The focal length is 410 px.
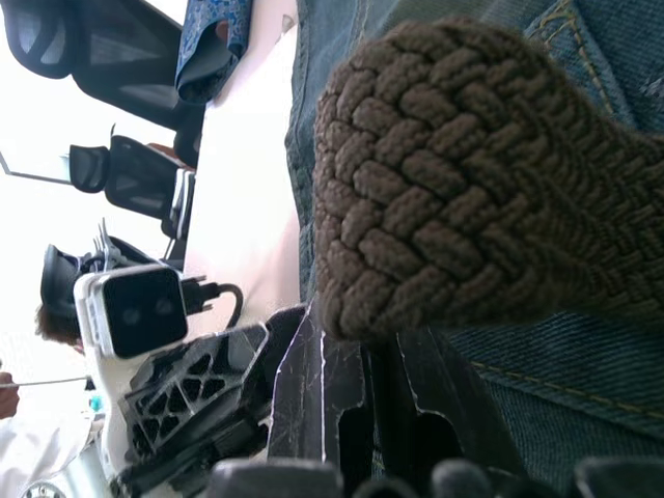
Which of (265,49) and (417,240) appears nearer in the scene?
(417,240)

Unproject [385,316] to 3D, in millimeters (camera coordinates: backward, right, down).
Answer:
(-60, 8, 10)

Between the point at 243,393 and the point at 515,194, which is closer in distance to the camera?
the point at 515,194

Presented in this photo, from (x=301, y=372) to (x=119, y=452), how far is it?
0.446 feet

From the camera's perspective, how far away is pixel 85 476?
0.659 ft

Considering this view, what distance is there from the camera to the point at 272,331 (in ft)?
0.406

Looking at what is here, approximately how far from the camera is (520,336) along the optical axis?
108mm

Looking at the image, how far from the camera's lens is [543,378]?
102 mm

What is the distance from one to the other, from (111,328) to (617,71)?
8.11 inches

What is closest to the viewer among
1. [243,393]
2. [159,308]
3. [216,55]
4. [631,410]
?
[631,410]

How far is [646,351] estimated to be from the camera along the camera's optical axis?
0.083 metres

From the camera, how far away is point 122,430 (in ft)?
0.539

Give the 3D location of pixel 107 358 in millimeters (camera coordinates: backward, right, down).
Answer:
(-187, -104, 51)

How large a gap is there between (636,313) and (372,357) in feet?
0.171

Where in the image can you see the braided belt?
(467, 175)

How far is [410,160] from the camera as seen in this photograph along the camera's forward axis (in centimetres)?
6.0

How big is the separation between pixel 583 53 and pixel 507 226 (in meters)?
0.072

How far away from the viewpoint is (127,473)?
0.147 m
